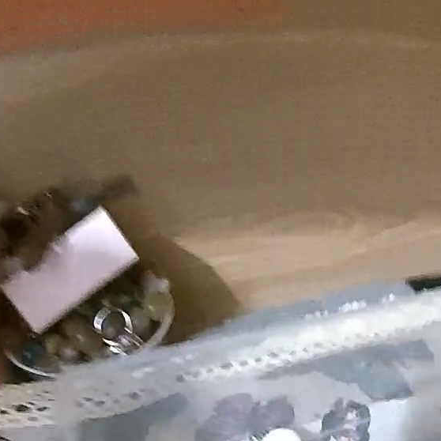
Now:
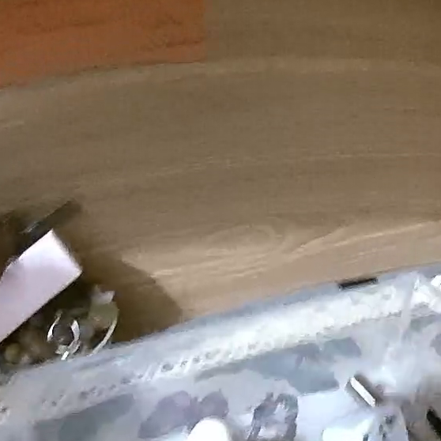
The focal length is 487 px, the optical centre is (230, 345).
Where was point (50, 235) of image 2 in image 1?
[99, 214]
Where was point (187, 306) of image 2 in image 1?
[248, 298]
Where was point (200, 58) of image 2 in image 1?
[271, 27]
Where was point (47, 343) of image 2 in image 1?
[94, 334]
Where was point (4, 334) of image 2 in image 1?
[46, 323]
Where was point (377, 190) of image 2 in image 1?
out of view
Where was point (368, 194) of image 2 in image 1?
[440, 185]
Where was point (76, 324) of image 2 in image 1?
[126, 314]
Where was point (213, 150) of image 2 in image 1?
[282, 128]
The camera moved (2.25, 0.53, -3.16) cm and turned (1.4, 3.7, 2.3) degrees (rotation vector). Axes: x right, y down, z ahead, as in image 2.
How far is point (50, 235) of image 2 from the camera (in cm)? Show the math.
Match in image 1: (99, 214)
Lens distortion: too large to triangulate
Depth by eye ≈ 27.3 cm
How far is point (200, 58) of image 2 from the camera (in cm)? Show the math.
Match in image 1: (271, 27)
Lens distortion: too large to triangulate
Depth by eye ≈ 29.7 cm
